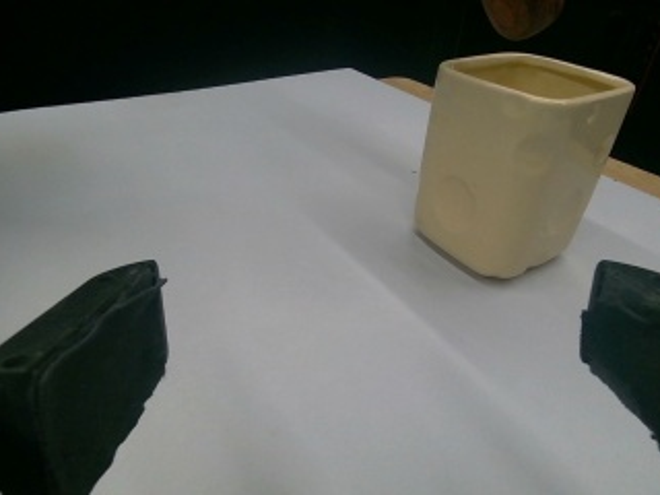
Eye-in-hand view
Which of the spot at x=203, y=355 and the spot at x=388, y=170 is at the front, depth-wise? Tell me briefly.
The spot at x=203, y=355, by the look of it.
Find the depth of the spot at x=427, y=242. Answer in m. Tell me briefly.
I'd estimate 0.297 meters.
How far is the spot at x=135, y=172 from me, looking through this camera, in m? Tell me briefly.
Depth: 0.357 meters.
What's the camera depth reading for the spot at x=298, y=104, in m? Tell me briefly.
Looks like 0.507 meters.
How far is the spot at x=170, y=104 from me, looking through this camera, in m? Tell me briefly.
0.483 meters from the camera.
What's the camera depth reading for the spot at x=640, y=448, in m? Tell me briefly.
I'd estimate 0.181 meters.
How far apart are the spot at x=427, y=242 and the spot at x=135, y=172 in real space, point to point, in m? Tell me briefly.
0.235 meters or so.
